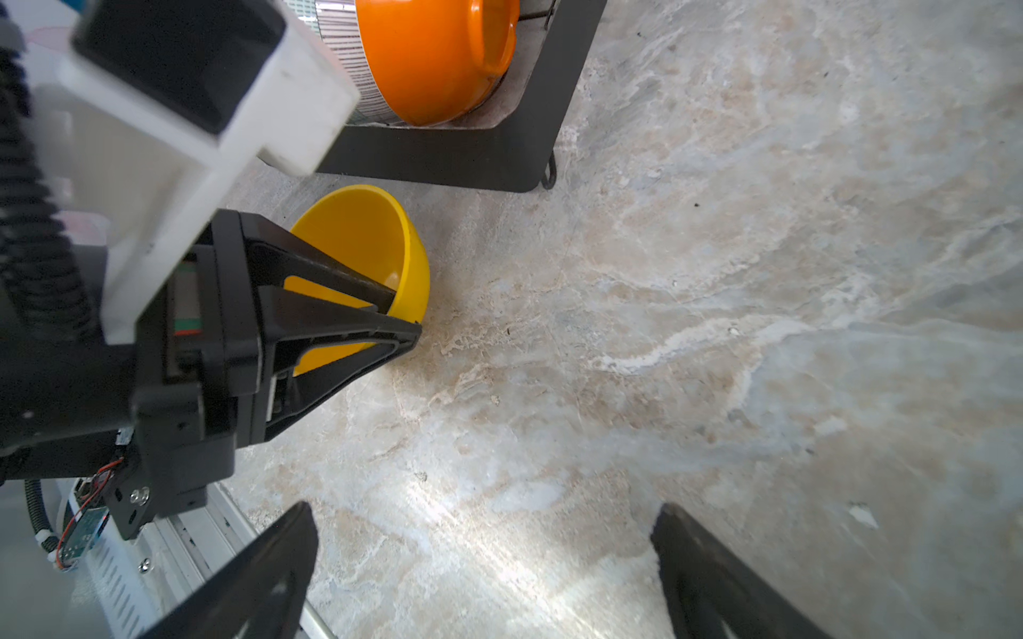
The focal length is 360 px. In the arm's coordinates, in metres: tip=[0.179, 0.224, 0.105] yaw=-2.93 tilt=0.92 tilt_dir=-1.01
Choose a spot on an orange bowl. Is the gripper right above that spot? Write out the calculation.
Orange bowl: pixel (438, 47)
Spot straight below the gripper: (570, 500)
Error right in the picture ≈ -0.038 m
Error up in the picture ≈ 0.217 m
Picture right, in the arm's axes = (cos(yaw), sin(yaw)) = (cos(-2.93), sin(-2.93)) = (-0.978, -0.210)
Picture up, in the arm's axes = (-sin(yaw), cos(yaw)) = (0.210, -0.978)
Move = error right × picture right + error up × picture up = -0.038 × (-0.978, -0.210) + 0.217 × (0.210, -0.978) = (0.083, -0.204) m
Goal = tip + move = (0.179, 0.224) + (0.083, -0.204) = (0.262, 0.020) m
Distance to move = √(0.083² + (-0.204)²) = 0.220 m
Lined up (within 0.02 m)? 0.220 ≥ 0.02, so no
